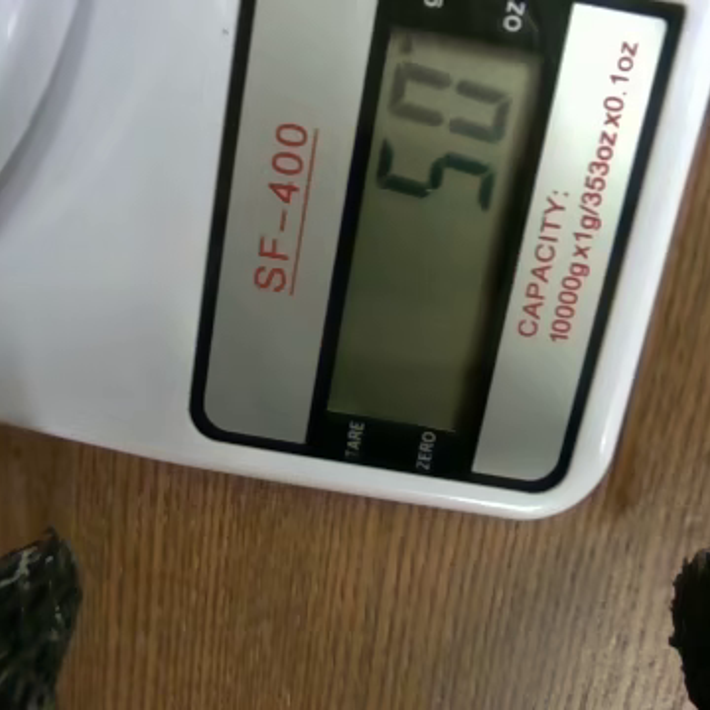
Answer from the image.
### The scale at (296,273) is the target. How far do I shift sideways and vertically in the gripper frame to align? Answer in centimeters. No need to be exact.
left: 1; up: 4

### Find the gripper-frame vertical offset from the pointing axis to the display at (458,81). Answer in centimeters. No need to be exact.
up: 7

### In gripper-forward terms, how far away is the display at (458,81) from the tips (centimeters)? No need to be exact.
2

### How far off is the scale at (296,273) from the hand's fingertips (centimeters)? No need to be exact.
5

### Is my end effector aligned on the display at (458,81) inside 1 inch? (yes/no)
no

